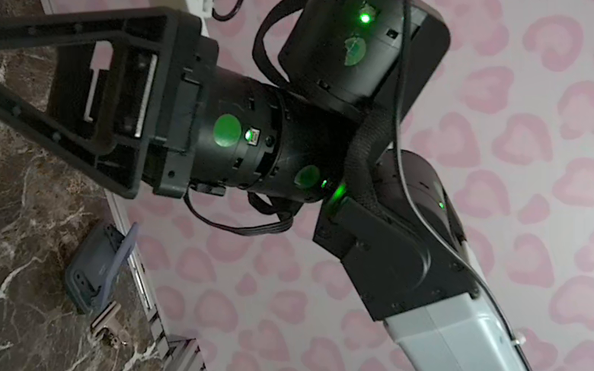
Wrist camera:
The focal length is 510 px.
**Question:** What depth does the camera see the point at (538, 335) at?
**Answer:** 715 mm.

**Question:** What depth does the camera see the point at (362, 220) at?
**Answer:** 264 mm.

**Question:** What depth does the camera see the point at (240, 283) at?
**Answer:** 763 mm.

**Question:** What depth does the camera see the point at (0, 233) at?
**Answer:** 469 mm.

**Question:** What depth does the camera see the point at (548, 217) at?
**Answer:** 667 mm.

**Question:** What depth does the camera see the point at (405, 7) at?
**Answer:** 235 mm.

**Question:** From the viewpoint of this shot, is the point at (522, 36) under 1000 mm away? Answer yes or no.
**Answer:** Yes.

**Question:** For the log: distance between the point at (362, 220) and the point at (538, 335)?
**Answer:** 554 mm.

